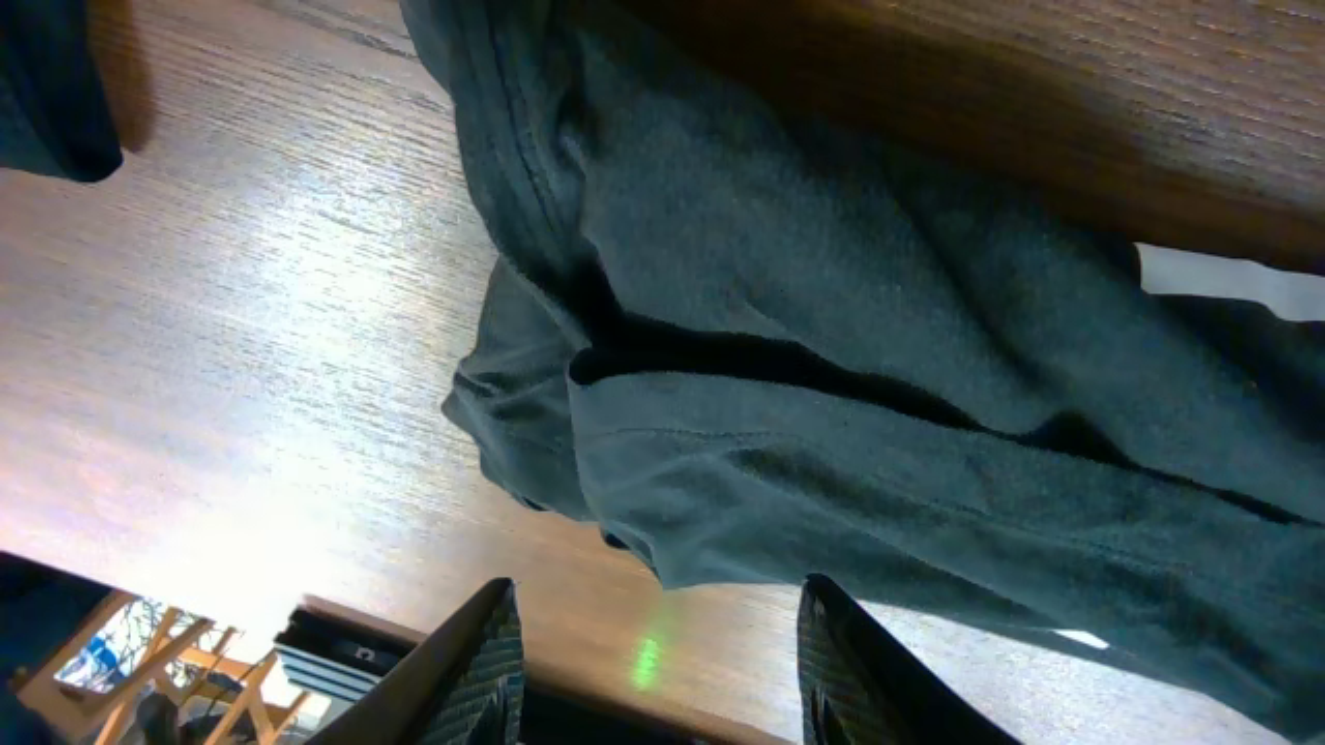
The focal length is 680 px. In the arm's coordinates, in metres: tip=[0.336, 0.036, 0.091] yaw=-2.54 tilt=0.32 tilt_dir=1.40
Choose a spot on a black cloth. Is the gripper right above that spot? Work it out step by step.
Black cloth: at (831, 371)
Where the gripper would land: (731, 340)
Gap right in the picture ~ 0.022 m
Gap up in the picture ~ -0.005 m
Picture right, in the arm's axes = (cos(yaw), sin(yaw)) = (cos(-2.54), sin(-2.54)) = (-0.824, -0.566)
Picture up, in the arm's axes = (-sin(yaw), cos(yaw)) = (0.566, -0.824)
Move = gap right * picture right + gap up * picture up = 0.022 * (-0.824, -0.566) + (-0.005) * (0.566, -0.824) = (-0.021, -0.008) m
New position = tip + move = (0.336, 0.036) + (-0.021, -0.008) = (0.315, 0.028) m
Length of the move = sqrt((-0.021)**2 + (-0.008)**2) = 0.022 m
Lined up (within 0.02 m)? 0.022 >= 0.02, so no
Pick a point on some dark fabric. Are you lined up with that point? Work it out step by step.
Dark fabric: at (56, 127)
Where the gripper would land: (731, 340)
Gap right in the picture ~ -0.175 m
Gap up in the picture ~ 0.027 m
Picture right, in the arm's axes = (cos(yaw), sin(yaw)) = (cos(-2.54), sin(-2.54)) = (-0.824, -0.566)
Picture up, in the arm's axes = (-sin(yaw), cos(yaw)) = (0.566, -0.824)
Move = gap right * picture right + gap up * picture up = -0.175 * (-0.824, -0.566) + 0.027 * (0.566, -0.824) = (0.159, 0.077) m
New position = tip + move = (0.336, 0.036) + (0.159, 0.077) = (0.495, 0.113) m
Length of the move = sqrt(0.159**2 + 0.077**2) = 0.177 m
Lined up (within 0.02 m)? 0.177 >= 0.02, so no
